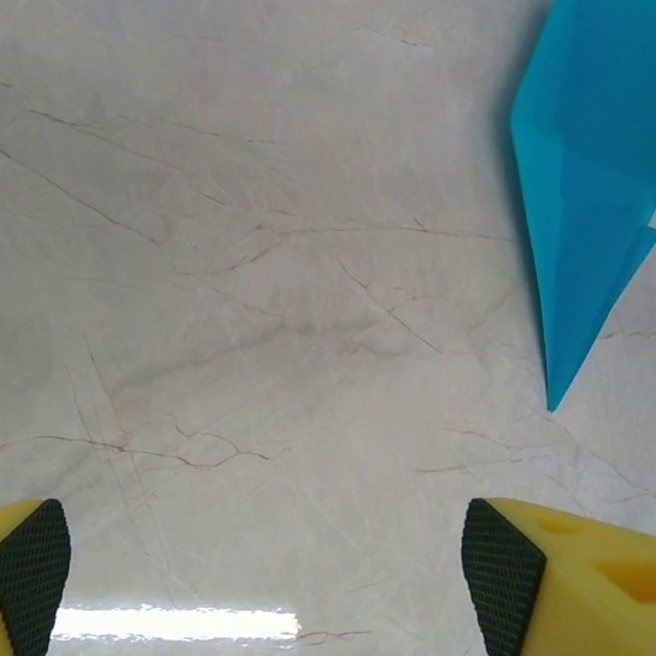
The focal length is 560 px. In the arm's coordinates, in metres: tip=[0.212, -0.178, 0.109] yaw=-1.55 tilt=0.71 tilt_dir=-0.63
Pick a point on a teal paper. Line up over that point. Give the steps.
Teal paper: pixel (622, 61)
Where the gripper would land: (126, 453)
Offset right in the image ~ 0.219 m
Offset up in the image ~ 0.167 m
Image right, in the arm's axes = (cos(yaw), sin(yaw)) = (cos(-1.55), sin(-1.55)) = (0.021, -1.000)
Image up, in the arm's axes = (-sin(yaw), cos(yaw)) = (1.000, 0.021)
Move = offset right * image right + offset up * image up = 0.219 * (0.021, -1.000) + 0.167 * (1.000, 0.021) = (0.172, -0.215) m
Target = tip + move = (0.212, -0.178) + (0.172, -0.215) = (0.384, -0.393) m
Length of the move = sqrt(0.172**2 + (-0.215)**2) = 0.275 m
Already lined up (within 0.02 m)? 0.275 >= 0.02, so no
